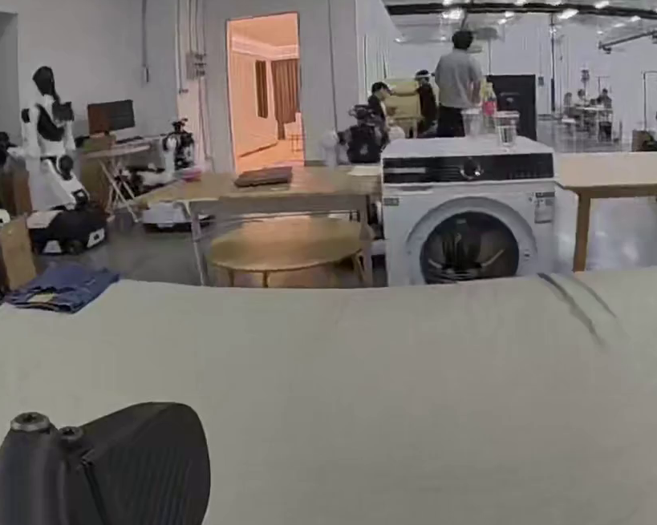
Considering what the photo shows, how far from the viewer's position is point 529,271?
1.502 meters

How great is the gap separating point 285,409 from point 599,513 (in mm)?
482

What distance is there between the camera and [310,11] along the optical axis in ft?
19.163

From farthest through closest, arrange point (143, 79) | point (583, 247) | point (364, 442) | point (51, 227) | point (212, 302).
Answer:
point (143, 79), point (51, 227), point (583, 247), point (212, 302), point (364, 442)

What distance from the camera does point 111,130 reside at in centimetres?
517.8

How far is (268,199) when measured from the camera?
1.667 meters

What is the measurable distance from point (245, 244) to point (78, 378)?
1.352 m

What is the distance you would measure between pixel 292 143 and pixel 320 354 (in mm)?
6600

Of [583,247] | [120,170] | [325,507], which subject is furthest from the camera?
[120,170]

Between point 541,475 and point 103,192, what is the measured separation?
502.0 centimetres

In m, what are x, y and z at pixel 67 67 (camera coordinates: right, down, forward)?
(-3.291, -2.138, 4.721)

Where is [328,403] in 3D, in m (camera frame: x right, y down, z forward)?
(-0.007, 0.229, 0.730)

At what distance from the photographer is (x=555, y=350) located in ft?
2.468

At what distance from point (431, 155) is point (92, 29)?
5.564 metres

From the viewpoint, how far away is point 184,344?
0.955 m

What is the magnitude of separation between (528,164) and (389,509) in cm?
120.6

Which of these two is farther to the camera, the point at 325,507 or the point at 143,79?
the point at 143,79

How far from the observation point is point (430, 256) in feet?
5.164

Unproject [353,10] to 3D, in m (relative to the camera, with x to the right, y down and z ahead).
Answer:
(0.218, -3.506, 5.764)

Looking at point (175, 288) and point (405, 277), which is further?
point (405, 277)

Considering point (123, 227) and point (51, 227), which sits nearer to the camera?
point (51, 227)

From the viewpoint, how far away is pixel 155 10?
18.171 ft

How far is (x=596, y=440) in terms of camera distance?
1.733ft
